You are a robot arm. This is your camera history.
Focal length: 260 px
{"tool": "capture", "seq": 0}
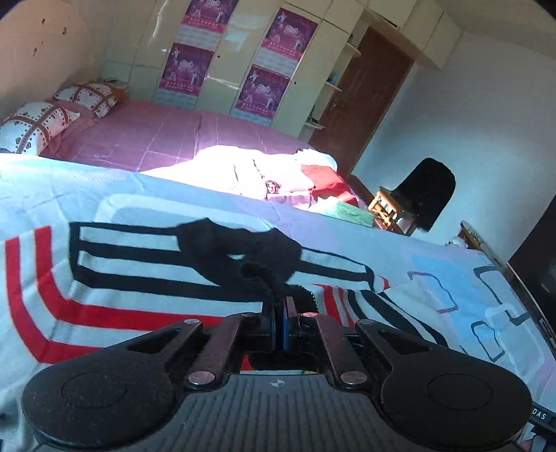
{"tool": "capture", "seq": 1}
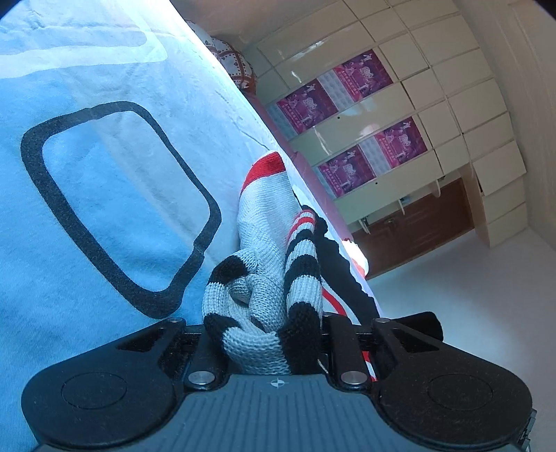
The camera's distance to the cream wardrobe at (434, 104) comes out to 74.3 in.
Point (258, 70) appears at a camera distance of 79.3 in.
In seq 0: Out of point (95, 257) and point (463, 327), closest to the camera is point (95, 257).
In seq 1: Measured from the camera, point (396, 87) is 74.8 in away.
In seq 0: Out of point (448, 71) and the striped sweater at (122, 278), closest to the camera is the striped sweater at (122, 278).
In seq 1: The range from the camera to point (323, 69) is 76.5 in.
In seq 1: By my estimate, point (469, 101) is 68.8 in from the camera.
